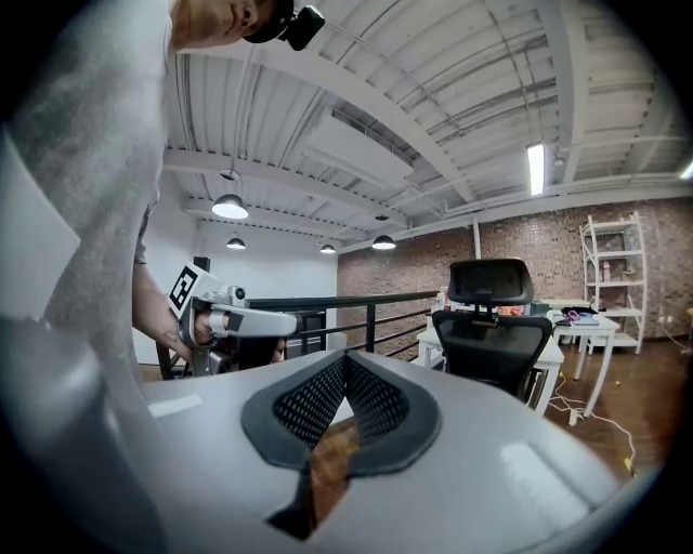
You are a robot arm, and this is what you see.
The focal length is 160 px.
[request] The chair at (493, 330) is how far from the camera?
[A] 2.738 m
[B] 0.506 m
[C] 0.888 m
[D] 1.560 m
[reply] B
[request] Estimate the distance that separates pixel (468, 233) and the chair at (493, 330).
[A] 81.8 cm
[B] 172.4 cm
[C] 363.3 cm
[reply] C
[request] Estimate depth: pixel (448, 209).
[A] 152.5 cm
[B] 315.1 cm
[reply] B
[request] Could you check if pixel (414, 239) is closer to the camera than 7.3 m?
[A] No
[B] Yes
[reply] B
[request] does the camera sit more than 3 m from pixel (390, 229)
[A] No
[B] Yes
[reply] B
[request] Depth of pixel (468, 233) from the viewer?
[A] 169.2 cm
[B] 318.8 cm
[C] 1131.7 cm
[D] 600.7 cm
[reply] B
